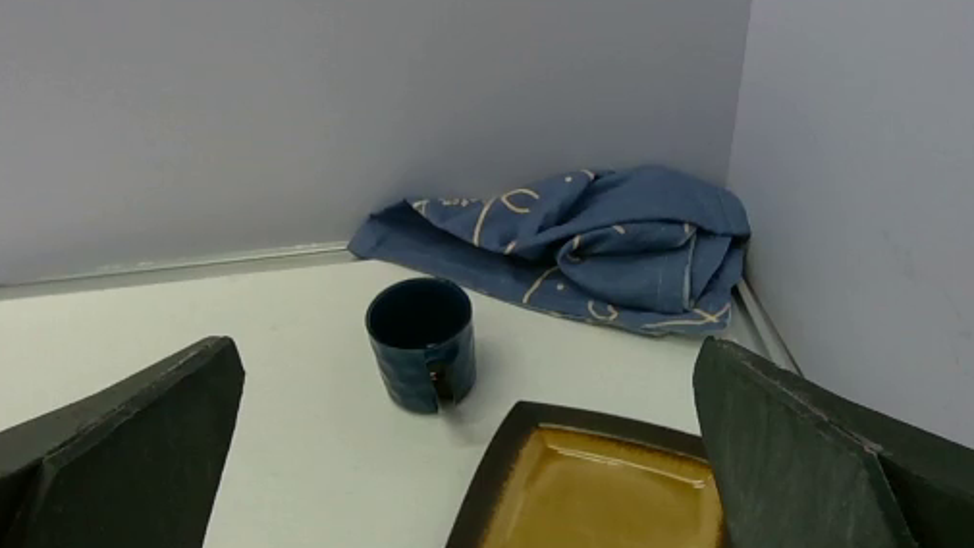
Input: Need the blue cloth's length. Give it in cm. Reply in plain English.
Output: The maximum extent of the blue cloth is roughly 34.7 cm.
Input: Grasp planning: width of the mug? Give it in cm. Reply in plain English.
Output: For the mug, the width is 8.1 cm.
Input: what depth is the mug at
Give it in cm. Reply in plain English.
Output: Looking through the camera, the mug is about 67.7 cm away.
